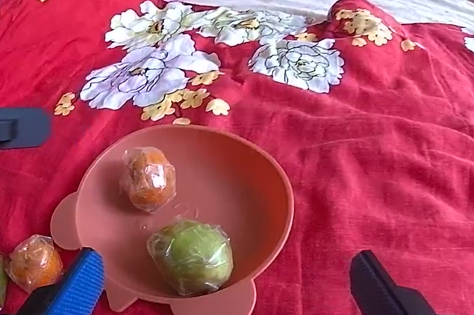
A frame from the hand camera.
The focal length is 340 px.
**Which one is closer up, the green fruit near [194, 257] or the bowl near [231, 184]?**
The green fruit.

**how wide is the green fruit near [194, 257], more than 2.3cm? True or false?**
True.

